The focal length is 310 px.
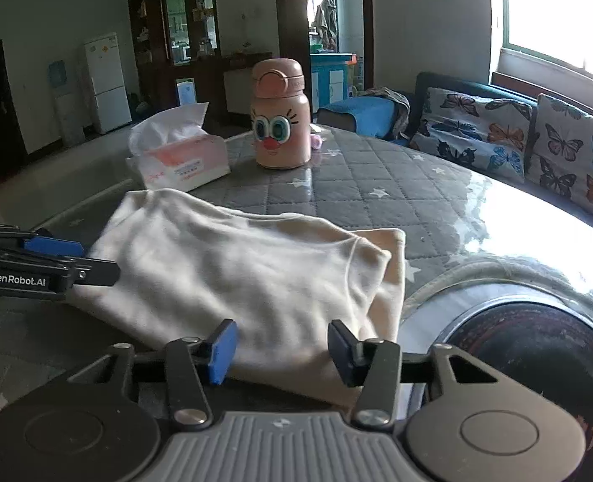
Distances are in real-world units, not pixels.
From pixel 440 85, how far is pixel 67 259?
1837 mm

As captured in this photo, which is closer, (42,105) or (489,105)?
(489,105)

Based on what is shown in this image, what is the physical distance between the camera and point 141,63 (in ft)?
11.80

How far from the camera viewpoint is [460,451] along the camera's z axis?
39mm

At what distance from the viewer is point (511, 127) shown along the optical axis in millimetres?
1192

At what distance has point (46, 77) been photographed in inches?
109.19

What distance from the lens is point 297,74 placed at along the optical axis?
1.195 feet

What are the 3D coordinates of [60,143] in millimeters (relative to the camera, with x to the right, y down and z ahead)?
(-3362, -1457, 3376)

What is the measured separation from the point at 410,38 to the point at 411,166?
5.441ft

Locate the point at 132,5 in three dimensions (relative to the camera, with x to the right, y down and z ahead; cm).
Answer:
(-229.9, -346.9, 306.5)

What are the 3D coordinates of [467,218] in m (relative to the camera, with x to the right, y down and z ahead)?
(0.196, -0.027, 0.317)

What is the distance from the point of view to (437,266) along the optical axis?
0.26 metres

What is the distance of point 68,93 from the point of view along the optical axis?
310.1 cm

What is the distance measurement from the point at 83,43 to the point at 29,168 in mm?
1870

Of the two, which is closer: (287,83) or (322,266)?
(322,266)

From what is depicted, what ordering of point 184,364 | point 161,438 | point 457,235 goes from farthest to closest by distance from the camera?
point 457,235 > point 184,364 > point 161,438

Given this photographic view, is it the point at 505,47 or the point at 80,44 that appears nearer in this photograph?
the point at 505,47

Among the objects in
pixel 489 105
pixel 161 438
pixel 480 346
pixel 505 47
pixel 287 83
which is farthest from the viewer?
pixel 505 47

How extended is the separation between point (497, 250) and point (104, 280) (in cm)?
35.2

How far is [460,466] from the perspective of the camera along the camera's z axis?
3.6cm

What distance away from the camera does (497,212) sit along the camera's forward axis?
0.33 meters

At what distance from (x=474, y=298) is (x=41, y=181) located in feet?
12.62

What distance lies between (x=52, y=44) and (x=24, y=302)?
4.74m
